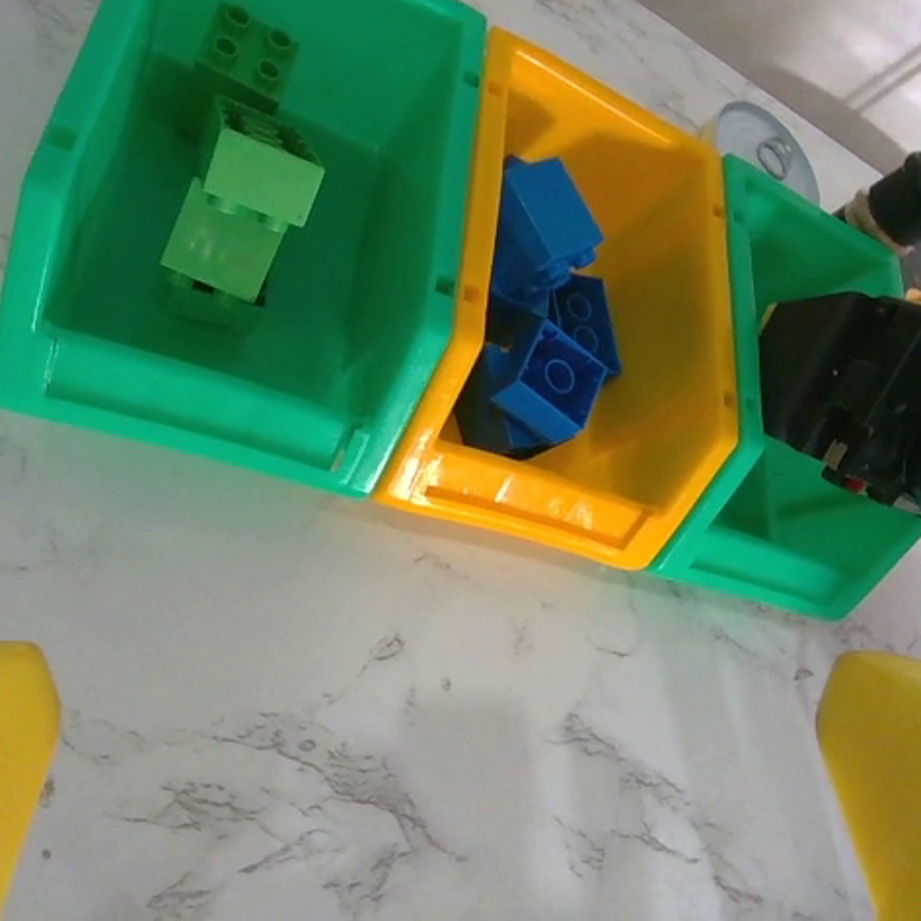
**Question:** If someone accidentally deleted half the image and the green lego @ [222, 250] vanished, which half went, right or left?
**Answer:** Left.

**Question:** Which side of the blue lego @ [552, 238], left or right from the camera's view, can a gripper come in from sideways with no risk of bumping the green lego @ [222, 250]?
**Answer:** Right.

